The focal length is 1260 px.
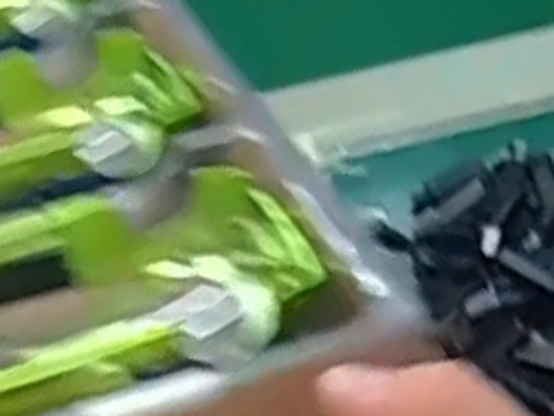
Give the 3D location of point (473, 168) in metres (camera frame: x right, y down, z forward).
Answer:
(0.073, -0.015, 0.473)

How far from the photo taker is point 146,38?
1.305ft

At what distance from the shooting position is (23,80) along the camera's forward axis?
15.09 inches

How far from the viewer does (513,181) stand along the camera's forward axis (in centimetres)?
46.5

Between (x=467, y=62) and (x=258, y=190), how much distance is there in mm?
192

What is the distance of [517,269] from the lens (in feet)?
1.410

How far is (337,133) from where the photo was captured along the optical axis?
1.615ft

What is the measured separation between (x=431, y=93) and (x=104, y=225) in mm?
202

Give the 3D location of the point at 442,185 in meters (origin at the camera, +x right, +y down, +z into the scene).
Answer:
(0.062, -0.008, 0.474)

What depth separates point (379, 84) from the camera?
1.618 feet

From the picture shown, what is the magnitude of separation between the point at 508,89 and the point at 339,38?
409 millimetres

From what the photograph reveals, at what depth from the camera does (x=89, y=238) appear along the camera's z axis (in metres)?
0.328

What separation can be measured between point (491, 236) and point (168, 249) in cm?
14.0

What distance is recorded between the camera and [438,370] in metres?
0.247

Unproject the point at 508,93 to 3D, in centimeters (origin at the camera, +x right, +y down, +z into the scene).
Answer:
(9.0, -4.5, 49.2)

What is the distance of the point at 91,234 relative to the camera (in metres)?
0.328

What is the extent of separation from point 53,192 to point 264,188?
0.064m

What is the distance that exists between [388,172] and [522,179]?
1.96 inches
